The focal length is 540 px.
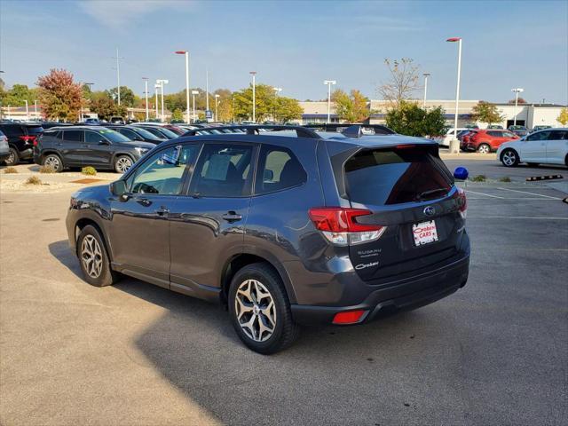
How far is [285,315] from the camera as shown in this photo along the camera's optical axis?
408 cm

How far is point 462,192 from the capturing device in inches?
189

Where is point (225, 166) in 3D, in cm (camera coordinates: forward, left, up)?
(469, 51, 41)

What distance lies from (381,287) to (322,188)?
2.71 feet

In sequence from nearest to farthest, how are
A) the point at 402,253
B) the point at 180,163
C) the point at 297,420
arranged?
the point at 297,420 → the point at 402,253 → the point at 180,163

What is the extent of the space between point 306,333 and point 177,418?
1.65 meters

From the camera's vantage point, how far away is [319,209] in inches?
150

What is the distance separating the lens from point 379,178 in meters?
4.05

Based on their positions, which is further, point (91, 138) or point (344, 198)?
point (91, 138)

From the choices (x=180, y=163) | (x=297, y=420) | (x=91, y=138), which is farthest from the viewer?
(x=91, y=138)

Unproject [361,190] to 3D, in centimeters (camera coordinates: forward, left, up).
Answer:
(391, -57, 17)

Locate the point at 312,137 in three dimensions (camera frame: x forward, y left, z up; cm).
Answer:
(414, -22, 59)

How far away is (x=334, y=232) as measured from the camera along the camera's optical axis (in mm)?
3736

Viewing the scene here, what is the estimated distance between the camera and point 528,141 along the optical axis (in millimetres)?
22875

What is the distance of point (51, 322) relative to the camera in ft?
16.6

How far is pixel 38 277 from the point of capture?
6.56 meters

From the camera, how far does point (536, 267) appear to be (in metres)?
6.93

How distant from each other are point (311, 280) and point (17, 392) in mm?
2198

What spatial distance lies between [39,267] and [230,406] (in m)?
4.53

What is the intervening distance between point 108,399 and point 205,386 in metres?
0.66

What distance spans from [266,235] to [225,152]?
103 centimetres

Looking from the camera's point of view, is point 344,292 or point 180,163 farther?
point 180,163

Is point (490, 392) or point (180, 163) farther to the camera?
point (180, 163)
